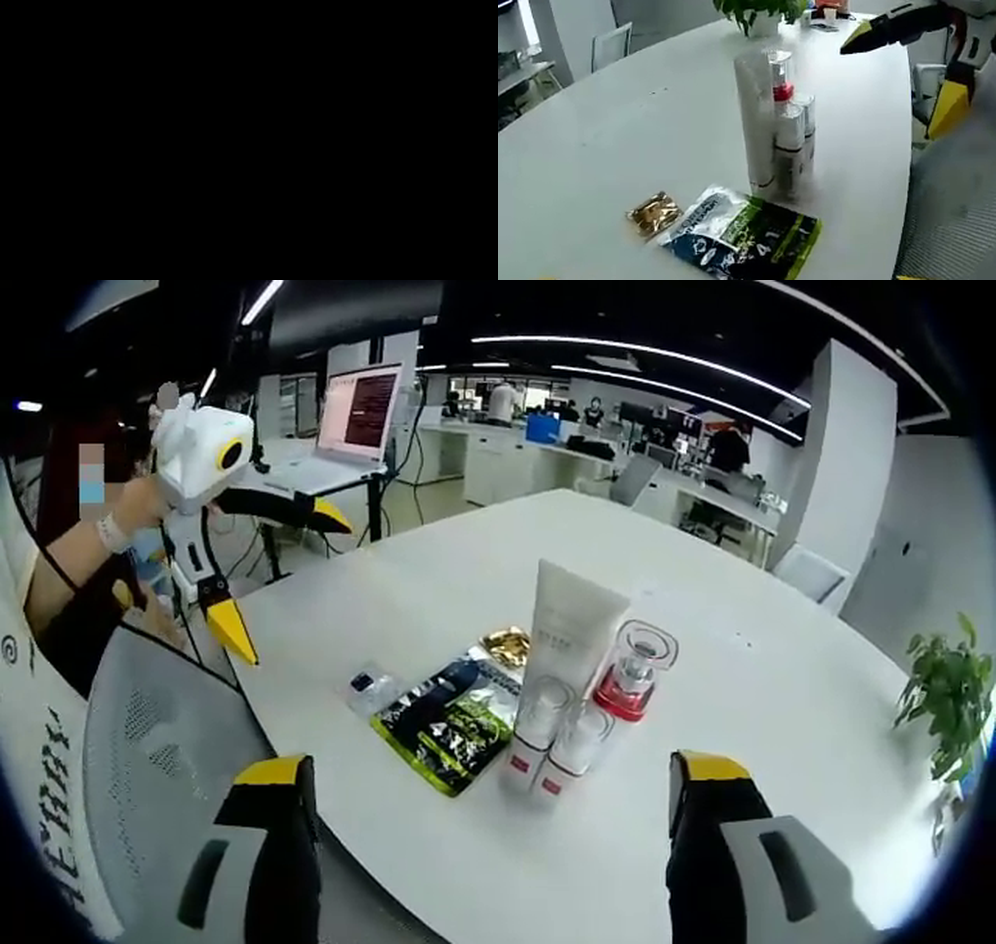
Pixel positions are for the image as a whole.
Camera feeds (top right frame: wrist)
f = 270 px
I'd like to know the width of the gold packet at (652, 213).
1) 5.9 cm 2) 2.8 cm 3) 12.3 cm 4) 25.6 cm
1
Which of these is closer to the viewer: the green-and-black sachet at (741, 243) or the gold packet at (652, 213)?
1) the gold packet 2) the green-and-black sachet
2
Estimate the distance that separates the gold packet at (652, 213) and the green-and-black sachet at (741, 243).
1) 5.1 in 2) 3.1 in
1
